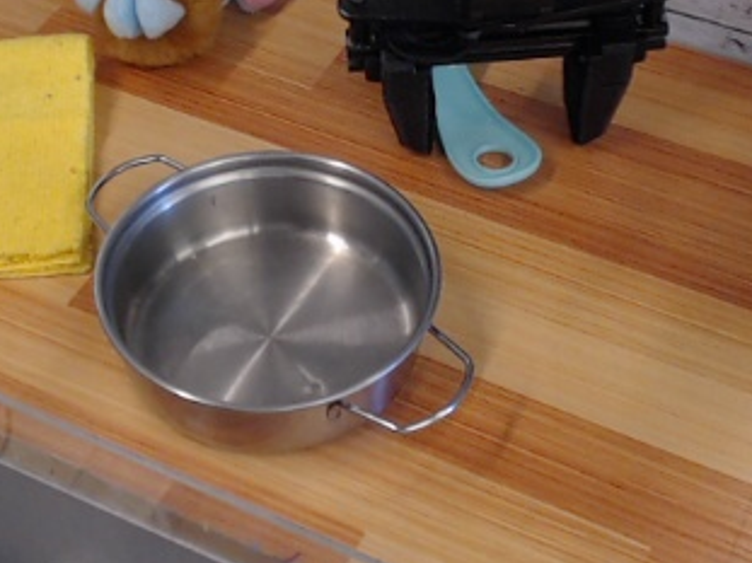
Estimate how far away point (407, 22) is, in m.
0.46
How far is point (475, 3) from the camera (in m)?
0.43
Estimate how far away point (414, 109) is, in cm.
47.1
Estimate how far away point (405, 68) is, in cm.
45.3
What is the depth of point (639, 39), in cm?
46.2
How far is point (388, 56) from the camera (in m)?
0.45
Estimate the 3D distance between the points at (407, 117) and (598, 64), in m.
0.06
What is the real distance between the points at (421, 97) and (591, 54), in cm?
5.5
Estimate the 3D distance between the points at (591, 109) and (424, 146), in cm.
5.6
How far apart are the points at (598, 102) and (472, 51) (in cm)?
4.5
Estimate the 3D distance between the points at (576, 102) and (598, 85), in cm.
2.2
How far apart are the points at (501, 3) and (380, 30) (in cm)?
4.1
